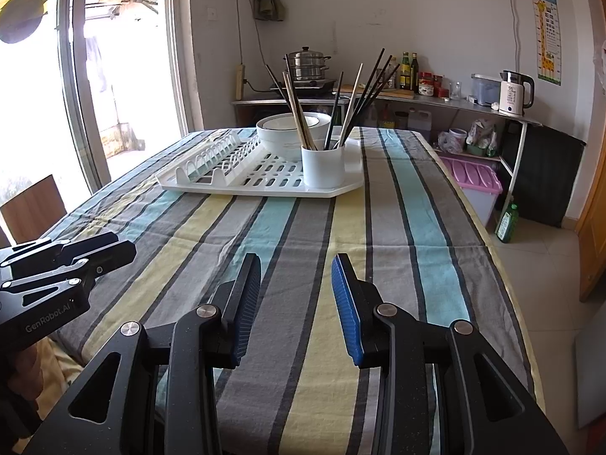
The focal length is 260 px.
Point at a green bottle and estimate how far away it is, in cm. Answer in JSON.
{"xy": [509, 220], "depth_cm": 110.3}
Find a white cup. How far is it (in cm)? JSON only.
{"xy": [322, 167], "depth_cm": 37.9}
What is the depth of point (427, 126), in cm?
143.5
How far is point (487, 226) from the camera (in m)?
1.263
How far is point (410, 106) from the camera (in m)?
1.497
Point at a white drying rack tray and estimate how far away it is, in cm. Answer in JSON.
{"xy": [254, 173], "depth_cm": 47.6}
